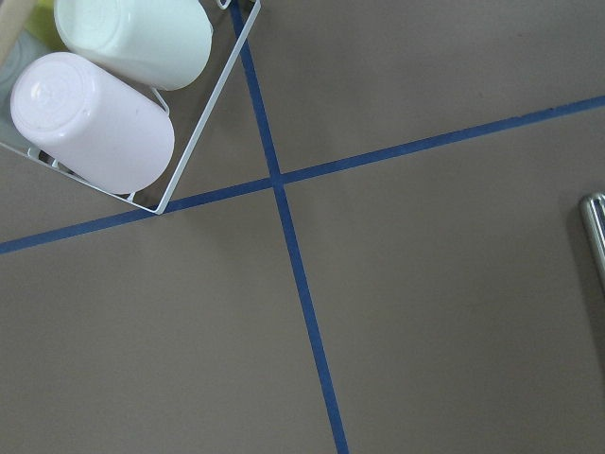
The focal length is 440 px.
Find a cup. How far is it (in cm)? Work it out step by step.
Pixel: (108, 132)
Opposite edges: (64, 165), (120, 80)
Size in the image = sqrt((120 - 64)^2 + (165 - 80)^2) = 102 px
Physical size: about 6.3 cm
Distance = focal length * physical size / size in the image = 440 * 6.3 / 102 = 27.2 cm
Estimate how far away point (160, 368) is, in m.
0.394
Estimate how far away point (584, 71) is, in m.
0.413
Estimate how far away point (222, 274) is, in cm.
40.1
